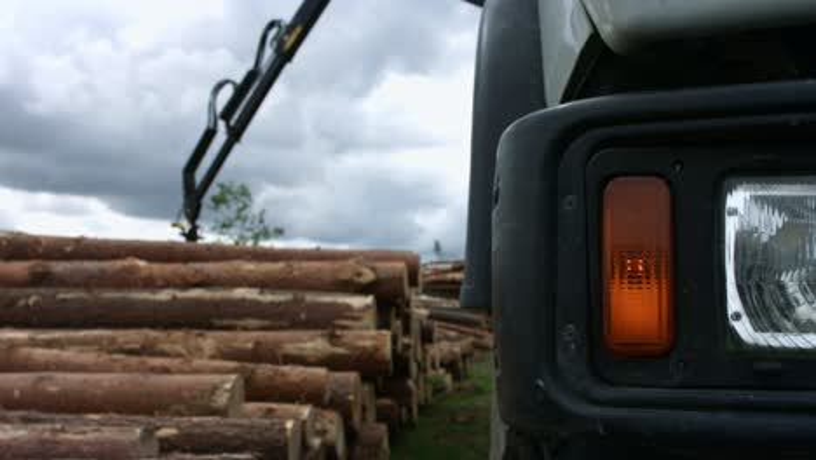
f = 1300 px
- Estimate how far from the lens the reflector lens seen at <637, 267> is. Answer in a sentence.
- It's about 1057 mm away.
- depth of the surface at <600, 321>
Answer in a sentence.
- That's 1063 mm.
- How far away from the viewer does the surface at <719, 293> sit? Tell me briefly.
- Somewhere near 1050 mm.
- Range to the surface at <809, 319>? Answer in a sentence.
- Its depth is about 1037 mm.
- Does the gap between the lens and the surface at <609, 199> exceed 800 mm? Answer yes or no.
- yes
